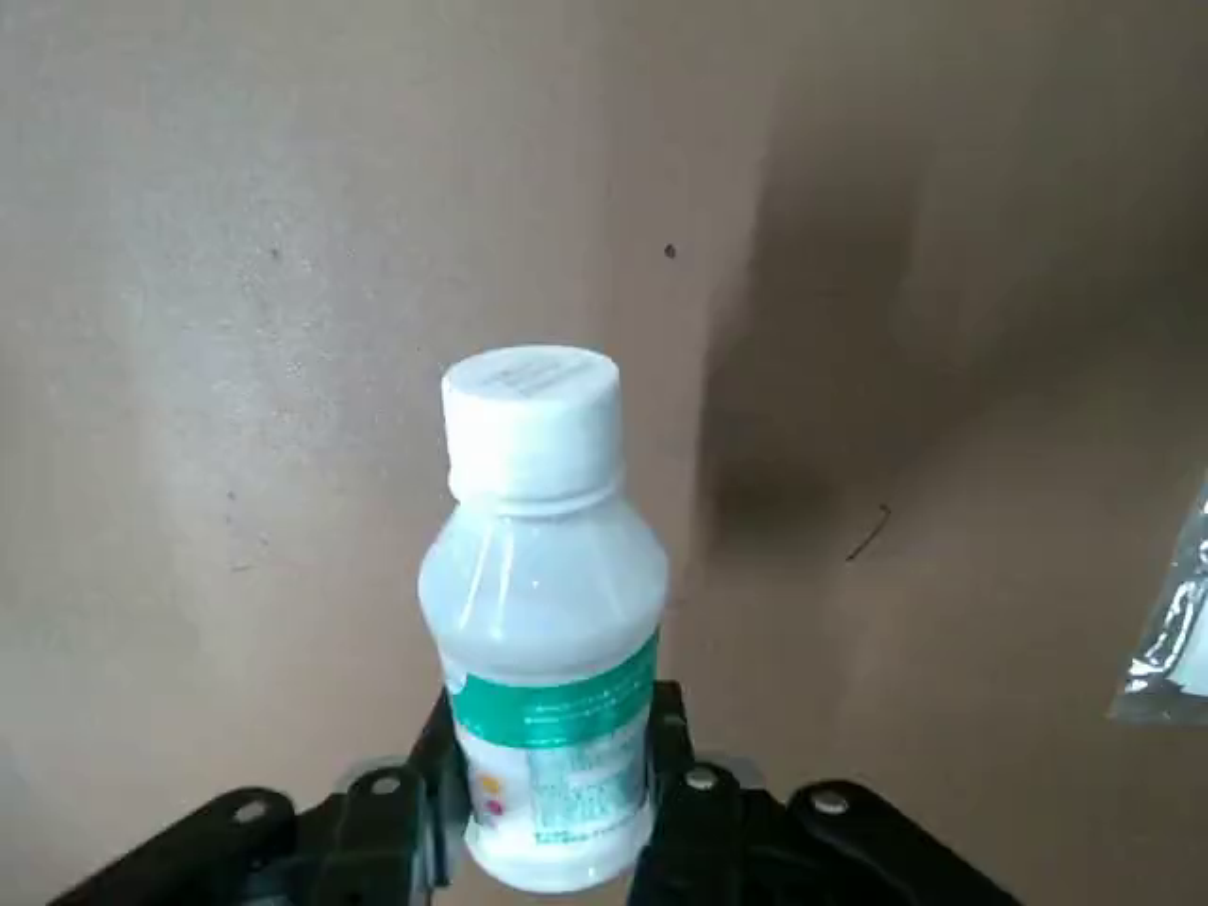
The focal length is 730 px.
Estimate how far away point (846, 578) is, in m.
0.213
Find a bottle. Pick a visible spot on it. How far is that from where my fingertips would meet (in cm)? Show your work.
Where the fingertips would meet: pixel (566, 712), depth ≈ 15.6 cm
Bottle: pixel (542, 574), depth ≈ 11.1 cm
Ahead = object depth - fingertip depth = 11.1 - 15.6 = -4.5 cm
Right of the fingertips ≈ -0.1 cm
Down from the fingertips ≈ -3.7 cm
Distance = √(ahead² + right² + down²) = √((-4.5)² + (-0.1)² + (-3.7)²) = 5.8 cm
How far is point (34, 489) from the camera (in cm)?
23.5
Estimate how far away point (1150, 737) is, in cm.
22.6
